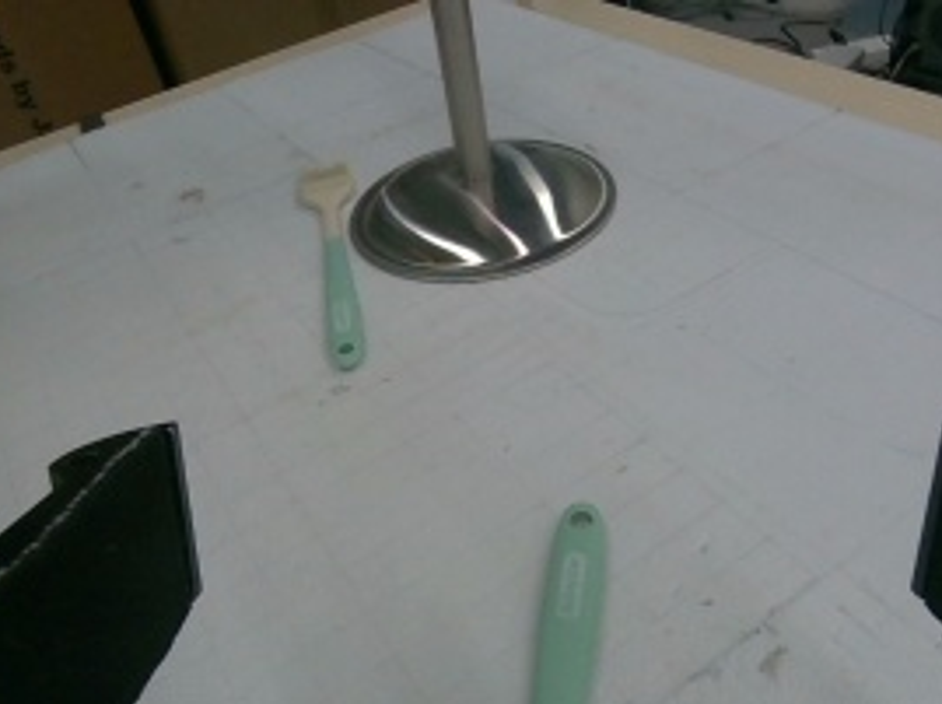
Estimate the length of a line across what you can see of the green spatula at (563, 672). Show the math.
True size: about 1.7 cm
Edges: (535, 670), (594, 676)
Size in pixels = sqrt((594 - 535)^2 + (676 - 670)^2) = 59 px
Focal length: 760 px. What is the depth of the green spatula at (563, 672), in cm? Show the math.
Distance from the camera = focal length * true size / size in pixels = 760 * 1.7 / 59 = 21.9 cm
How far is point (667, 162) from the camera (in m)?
0.428
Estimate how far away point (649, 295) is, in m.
0.342
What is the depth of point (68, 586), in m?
0.067
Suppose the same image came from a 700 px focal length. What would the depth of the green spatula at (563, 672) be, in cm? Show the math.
Distance from the camera = focal length * true size / size in pixels = 700 * 1.7 / 59 = 20.2 cm
